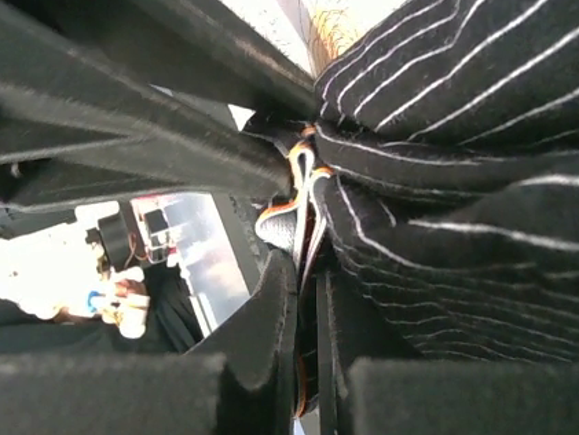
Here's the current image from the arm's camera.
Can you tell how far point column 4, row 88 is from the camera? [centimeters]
It's 9.8 centimeters away.
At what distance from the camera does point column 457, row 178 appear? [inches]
Around 2.8 inches.
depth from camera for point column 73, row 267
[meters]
It's 1.019 meters away.
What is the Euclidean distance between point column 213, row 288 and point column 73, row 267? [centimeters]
~60.3 centimeters
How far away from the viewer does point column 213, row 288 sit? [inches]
Its depth is about 20.2 inches.
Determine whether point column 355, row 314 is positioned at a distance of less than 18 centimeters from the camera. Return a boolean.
true
